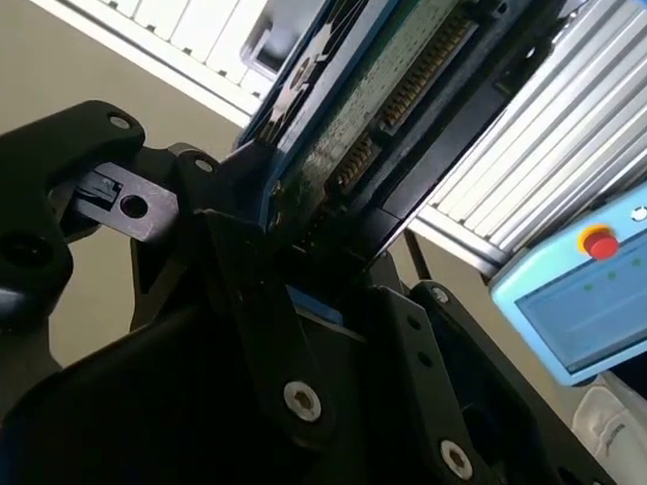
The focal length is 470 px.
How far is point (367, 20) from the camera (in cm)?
12.5
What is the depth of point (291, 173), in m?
0.132
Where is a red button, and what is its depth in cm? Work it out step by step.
Pixel: (599, 243)
Edges: (592, 233), (611, 257)
Size in pixels = √((611 - 592)² + (257 - 233)²) = 31 px
Physical size ≈ 3.2 cm
Depth = focal length × physical size / size in pixels = 470 × 3.2 / 31 = 48.5 cm
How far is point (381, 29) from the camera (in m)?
0.120
